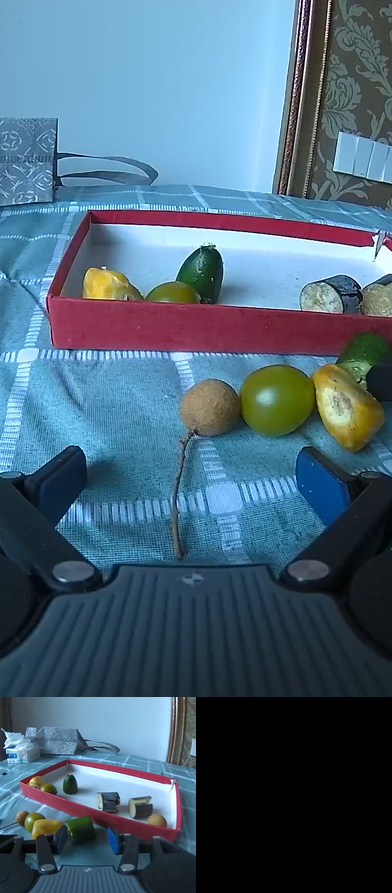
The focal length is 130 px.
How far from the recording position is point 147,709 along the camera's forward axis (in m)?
0.600

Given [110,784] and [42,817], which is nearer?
[42,817]

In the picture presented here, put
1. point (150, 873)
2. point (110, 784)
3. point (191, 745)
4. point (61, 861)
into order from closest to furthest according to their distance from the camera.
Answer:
point (150, 873) < point (61, 861) < point (110, 784) < point (191, 745)

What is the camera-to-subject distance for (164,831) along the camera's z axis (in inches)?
6.33

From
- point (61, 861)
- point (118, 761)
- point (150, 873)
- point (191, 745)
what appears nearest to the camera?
point (150, 873)

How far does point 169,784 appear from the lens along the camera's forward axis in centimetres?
30.7

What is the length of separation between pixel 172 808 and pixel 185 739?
525mm

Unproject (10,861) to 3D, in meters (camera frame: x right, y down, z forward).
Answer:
(-0.042, 0.033, 0.052)

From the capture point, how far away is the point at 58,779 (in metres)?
0.352

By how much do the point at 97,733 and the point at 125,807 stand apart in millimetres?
645

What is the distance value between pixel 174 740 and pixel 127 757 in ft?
0.898

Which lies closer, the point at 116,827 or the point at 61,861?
the point at 61,861

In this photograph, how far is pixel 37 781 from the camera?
260 mm

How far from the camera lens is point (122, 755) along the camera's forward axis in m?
0.604

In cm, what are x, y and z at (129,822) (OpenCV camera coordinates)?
(4.2, 3.6, 17.7)

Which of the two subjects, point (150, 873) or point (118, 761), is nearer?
point (150, 873)

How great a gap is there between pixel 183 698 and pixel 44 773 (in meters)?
0.715

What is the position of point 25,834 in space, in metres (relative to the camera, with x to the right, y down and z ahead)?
(-0.108, 0.060, 0.179)

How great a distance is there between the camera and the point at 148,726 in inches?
25.43

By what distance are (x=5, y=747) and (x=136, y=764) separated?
55.3 centimetres

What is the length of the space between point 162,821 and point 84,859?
121mm

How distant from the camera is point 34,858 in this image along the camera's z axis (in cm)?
14.3

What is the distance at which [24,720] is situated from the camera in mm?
882
